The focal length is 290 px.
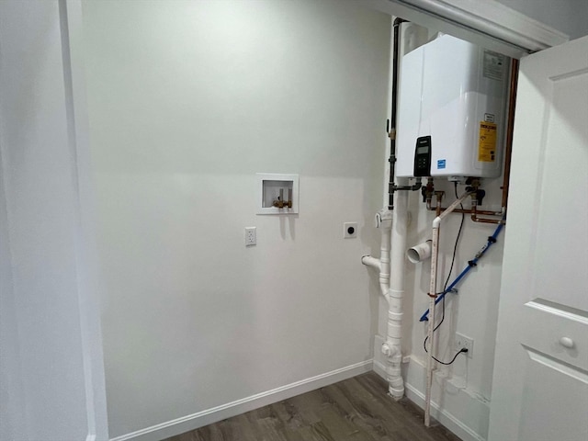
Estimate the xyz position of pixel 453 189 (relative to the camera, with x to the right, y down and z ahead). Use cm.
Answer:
(97, -19, 174)

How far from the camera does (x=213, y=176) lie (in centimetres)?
167

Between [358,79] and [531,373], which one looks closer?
[531,373]

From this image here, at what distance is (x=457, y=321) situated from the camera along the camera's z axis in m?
1.74

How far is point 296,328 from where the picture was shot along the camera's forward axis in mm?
2014

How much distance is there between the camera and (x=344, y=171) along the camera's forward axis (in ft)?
6.76

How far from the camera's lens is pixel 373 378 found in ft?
7.31

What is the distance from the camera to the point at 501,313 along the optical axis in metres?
1.25

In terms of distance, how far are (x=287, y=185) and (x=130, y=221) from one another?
37.0 inches

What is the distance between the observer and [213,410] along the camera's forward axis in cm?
179

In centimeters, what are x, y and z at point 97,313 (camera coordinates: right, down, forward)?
(-43, 20, 62)

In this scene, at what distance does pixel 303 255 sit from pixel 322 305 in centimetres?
42

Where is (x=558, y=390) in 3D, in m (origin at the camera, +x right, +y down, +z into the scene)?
(0.98, 0.63, 1.06)

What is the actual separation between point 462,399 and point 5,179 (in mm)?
2189

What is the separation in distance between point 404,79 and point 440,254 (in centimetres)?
108

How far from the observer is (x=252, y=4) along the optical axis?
1673mm

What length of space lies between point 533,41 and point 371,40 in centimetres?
124

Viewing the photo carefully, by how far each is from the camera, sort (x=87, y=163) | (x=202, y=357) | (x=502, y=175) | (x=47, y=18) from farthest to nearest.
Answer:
(x=202, y=357)
(x=502, y=175)
(x=87, y=163)
(x=47, y=18)

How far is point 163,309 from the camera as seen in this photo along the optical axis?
1.62m

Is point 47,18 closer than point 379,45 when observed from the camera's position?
Yes

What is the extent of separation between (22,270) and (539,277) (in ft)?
4.98

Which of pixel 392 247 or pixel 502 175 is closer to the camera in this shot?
pixel 502 175

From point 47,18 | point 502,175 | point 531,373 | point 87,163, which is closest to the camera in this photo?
point 47,18
